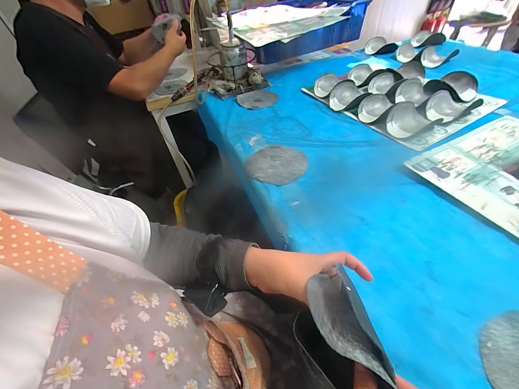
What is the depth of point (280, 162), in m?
0.558
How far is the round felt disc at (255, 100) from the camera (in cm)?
80.6
